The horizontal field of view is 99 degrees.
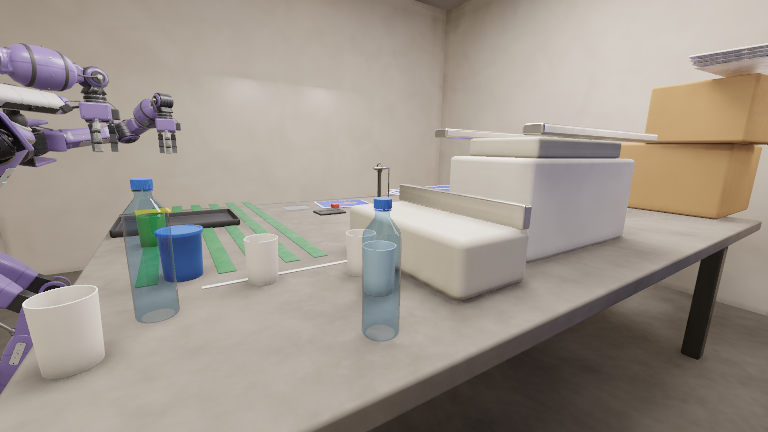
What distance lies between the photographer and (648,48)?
2729 mm

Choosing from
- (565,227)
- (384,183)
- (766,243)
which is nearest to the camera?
(565,227)

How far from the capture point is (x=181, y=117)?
10.218ft

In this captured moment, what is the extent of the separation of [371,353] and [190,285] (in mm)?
496

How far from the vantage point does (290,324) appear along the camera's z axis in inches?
23.71

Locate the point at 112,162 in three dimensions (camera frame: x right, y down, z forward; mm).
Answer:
(-2396, -472, 2898)

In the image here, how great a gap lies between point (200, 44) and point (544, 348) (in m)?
3.759

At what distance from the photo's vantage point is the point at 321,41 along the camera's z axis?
3.701 meters

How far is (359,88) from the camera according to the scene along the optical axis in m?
4.052

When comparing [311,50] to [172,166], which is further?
[311,50]

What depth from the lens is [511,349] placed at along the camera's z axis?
0.585 meters

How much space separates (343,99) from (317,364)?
385.4 cm

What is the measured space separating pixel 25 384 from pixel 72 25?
11.263 feet

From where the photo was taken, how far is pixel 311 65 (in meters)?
3.687

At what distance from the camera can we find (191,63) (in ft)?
10.115

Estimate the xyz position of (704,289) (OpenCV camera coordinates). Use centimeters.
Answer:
(169.5, 38.9, 173.7)

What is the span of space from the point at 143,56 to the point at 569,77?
398.3 centimetres

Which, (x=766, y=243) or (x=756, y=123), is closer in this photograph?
(x=756, y=123)

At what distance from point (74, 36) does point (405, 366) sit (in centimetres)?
369.9

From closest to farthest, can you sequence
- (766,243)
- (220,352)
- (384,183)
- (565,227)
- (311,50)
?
(220,352) < (565,227) < (766,243) < (311,50) < (384,183)

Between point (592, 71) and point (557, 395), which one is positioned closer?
point (557, 395)

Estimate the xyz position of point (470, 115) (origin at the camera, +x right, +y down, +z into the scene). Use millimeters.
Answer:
(1152, -1339, 4373)

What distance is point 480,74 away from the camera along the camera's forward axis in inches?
164.41
